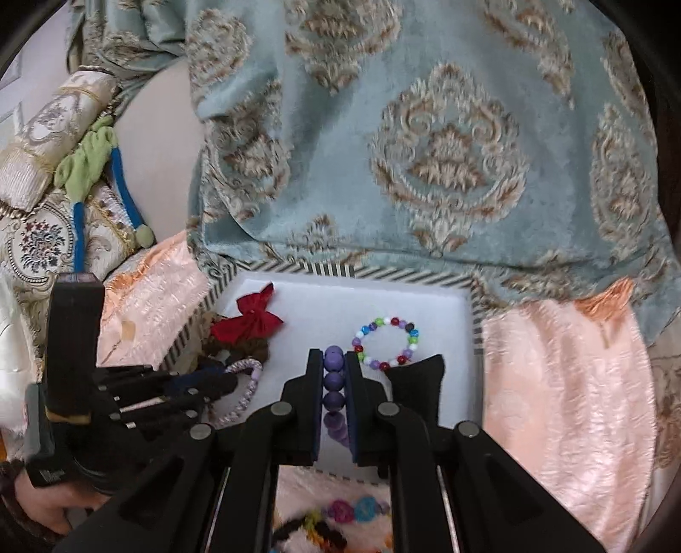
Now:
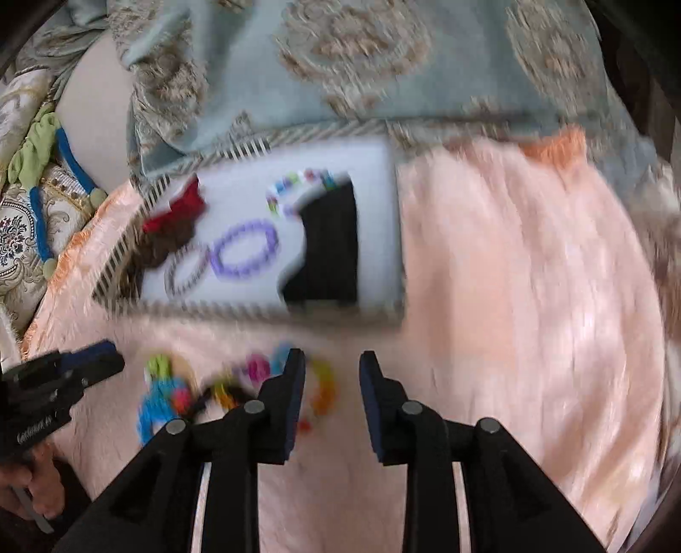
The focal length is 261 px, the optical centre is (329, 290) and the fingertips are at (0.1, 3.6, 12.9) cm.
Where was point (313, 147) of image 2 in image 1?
[399, 288]
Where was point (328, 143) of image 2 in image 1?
[414, 287]
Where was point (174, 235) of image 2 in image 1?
[248, 350]
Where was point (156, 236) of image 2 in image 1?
[228, 347]
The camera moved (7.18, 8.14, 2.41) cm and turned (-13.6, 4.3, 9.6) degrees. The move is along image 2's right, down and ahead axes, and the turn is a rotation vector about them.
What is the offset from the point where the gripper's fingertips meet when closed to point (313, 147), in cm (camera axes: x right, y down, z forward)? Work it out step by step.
Match in image 1: (399, 288)
Lens distortion: too large to triangulate
Depth by eye ≈ 28.0 cm
Right of the camera ≈ -1.9 cm
Down from the camera ≈ -17.2 cm
From the fingertips = (right, down, depth) − fingertips = (-1.9, -17.2, 28.0) − (0.1, 3.6, 12.9) = (-2.0, -20.8, 15.1) cm
Would the fingertips close on that exact spot? no
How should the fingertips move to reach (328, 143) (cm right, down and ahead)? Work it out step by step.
Match in image 1: (414, 287)
Lens distortion: too large to triangulate
Depth by eye ≈ 27.2 cm
Right of the camera ≈ -0.1 cm
Down from the camera ≈ -17.3 cm
From the fingertips = (right, down, depth) − fingertips = (-0.1, -17.3, 27.2) − (0.1, 3.6, 12.9) = (-0.2, -20.9, 14.3) cm
Would the fingertips close on that exact spot? no
